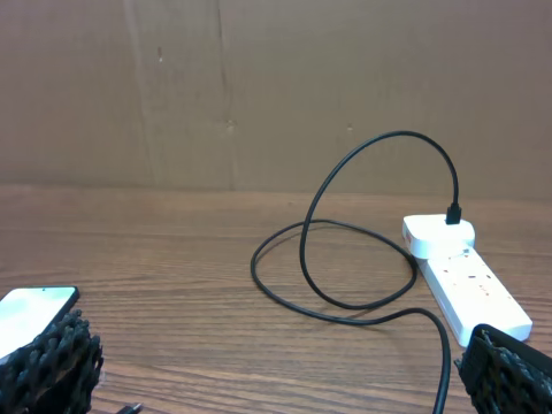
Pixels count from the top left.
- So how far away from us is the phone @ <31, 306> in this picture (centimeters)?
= 37.1
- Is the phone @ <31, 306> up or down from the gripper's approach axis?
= down
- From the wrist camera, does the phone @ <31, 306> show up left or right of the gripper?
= left
